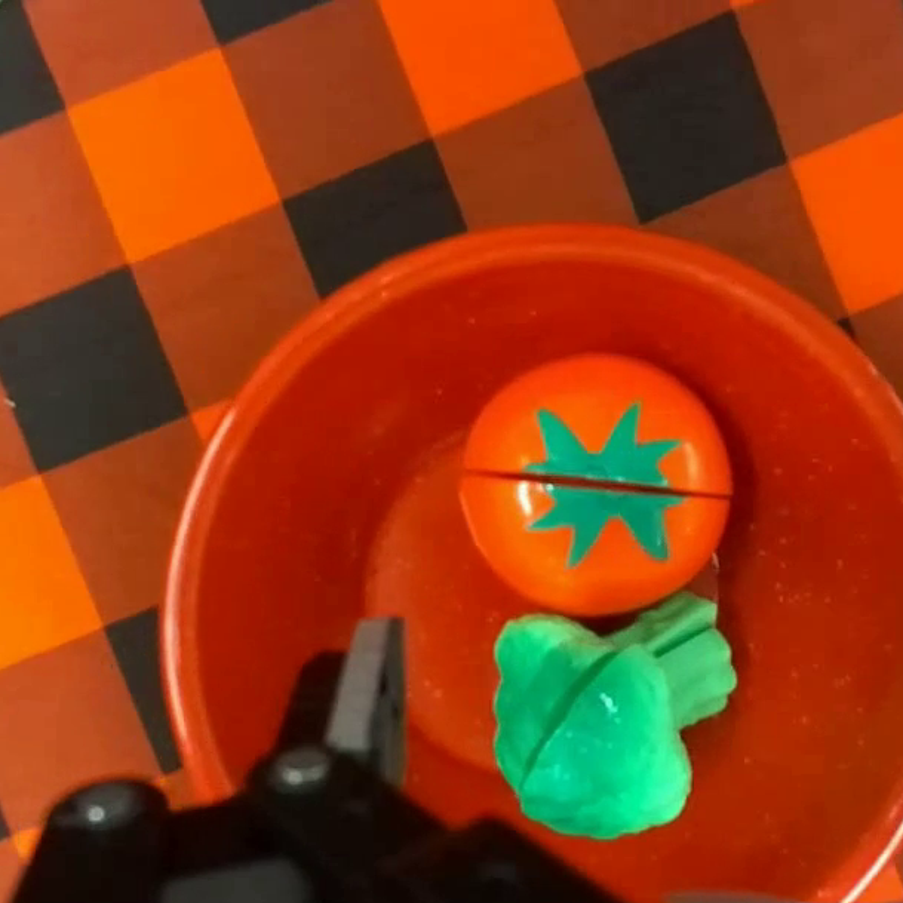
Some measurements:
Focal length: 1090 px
Q: Of the two upright gridlines in a rule-of-thirds overlay, which one, left or right, is more distant from the toy tomato seen at (593,484)?
A: Left
Q: In which direction, right or left, would the toy tomato seen at (593,484) travel across the frame if it were taken away from the middle?
A: Right
